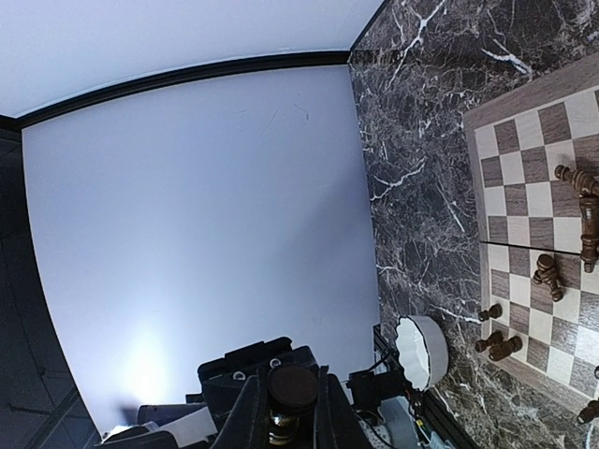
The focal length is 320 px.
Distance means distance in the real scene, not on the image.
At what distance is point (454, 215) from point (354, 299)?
0.46 metres

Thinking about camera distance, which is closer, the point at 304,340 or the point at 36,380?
the point at 304,340

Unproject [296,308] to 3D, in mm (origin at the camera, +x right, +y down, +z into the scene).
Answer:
(14, 210, 797)

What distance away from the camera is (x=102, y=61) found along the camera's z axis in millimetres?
546

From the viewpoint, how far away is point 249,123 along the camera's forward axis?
0.75m

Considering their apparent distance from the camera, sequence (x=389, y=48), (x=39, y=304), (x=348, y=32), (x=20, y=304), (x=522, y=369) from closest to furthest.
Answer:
(x=522, y=369) < (x=389, y=48) < (x=348, y=32) < (x=20, y=304) < (x=39, y=304)

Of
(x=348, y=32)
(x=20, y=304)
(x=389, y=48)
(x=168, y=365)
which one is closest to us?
(x=389, y=48)

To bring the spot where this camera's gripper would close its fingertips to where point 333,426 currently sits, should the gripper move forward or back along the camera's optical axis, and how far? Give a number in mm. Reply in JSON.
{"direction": "back", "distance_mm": 28}

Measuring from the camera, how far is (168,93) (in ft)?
2.37

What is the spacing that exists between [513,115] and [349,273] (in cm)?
61.3

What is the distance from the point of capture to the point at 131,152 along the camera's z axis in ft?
2.38

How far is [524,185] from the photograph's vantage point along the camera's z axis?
23.5 centimetres

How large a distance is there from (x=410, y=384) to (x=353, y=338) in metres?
0.25

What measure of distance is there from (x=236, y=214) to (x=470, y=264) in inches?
21.23

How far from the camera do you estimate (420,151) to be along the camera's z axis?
466 mm

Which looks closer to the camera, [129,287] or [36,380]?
[129,287]

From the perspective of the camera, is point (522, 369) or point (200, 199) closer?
point (522, 369)

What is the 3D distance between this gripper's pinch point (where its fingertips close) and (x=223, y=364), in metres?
0.11

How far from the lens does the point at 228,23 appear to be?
52.2 centimetres

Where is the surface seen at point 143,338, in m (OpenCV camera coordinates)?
(-0.397, 0.304, 0.767)

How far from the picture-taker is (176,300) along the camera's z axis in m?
0.77

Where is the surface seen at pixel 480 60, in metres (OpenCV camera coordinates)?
(0.210, -0.182, 0.279)

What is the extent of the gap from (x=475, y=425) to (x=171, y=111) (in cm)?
89.3

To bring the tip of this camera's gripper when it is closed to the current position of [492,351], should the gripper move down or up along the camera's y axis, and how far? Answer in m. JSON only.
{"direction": "down", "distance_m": 0.071}

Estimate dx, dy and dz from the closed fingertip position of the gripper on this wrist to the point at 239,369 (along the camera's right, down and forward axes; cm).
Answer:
(-3.3, 3.8, 9.2)

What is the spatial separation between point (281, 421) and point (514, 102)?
0.30m

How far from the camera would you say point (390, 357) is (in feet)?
2.27
